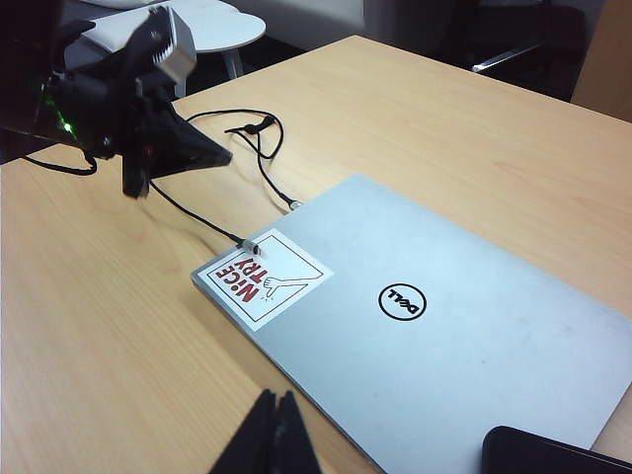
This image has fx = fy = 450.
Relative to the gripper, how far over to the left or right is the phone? Best guess: 12.2 cm right.
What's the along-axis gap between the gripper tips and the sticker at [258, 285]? Around 25.5 cm to go.
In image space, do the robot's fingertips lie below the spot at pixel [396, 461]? No.
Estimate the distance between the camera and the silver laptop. The depth is 35.3 cm.
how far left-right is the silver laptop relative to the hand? 8.8 cm right to line up with the silver laptop.
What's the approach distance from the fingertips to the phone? 10.5 cm from the fingertips.
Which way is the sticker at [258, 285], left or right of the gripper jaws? Left, that's it.
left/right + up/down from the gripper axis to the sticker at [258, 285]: Aligning the claw with the sticker at [258, 285] in the gripper's frame takes 5.3 cm left and 16.6 cm down.
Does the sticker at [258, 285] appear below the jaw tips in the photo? No.
